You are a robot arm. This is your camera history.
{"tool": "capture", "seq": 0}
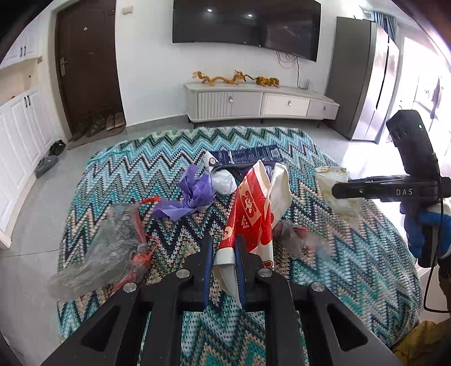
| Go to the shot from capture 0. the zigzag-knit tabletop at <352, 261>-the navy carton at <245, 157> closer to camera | the zigzag-knit tabletop |
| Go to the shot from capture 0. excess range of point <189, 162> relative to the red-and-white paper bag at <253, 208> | 19.0 centimetres |
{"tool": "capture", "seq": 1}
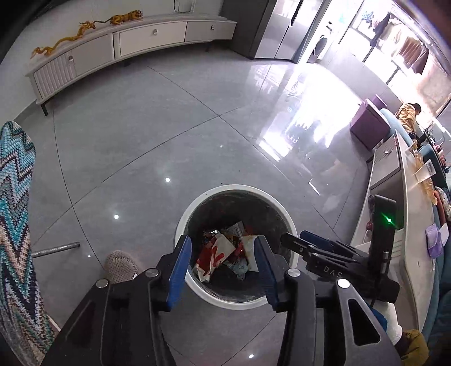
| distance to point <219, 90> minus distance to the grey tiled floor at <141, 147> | 28.1 centimetres |
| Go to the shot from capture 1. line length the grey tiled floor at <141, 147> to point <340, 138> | 135.5 centimetres |
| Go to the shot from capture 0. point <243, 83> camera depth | 134.8 centimetres |
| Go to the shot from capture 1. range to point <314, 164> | 83.5 centimetres |
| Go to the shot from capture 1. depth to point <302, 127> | 96.1 centimetres |
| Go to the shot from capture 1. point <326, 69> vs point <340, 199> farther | point <326, 69> |
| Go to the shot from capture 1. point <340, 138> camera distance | 106.7 centimetres |
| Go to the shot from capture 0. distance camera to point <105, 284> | 14.9 centimetres |
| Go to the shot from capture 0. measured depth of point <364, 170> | 124.6 centimetres |
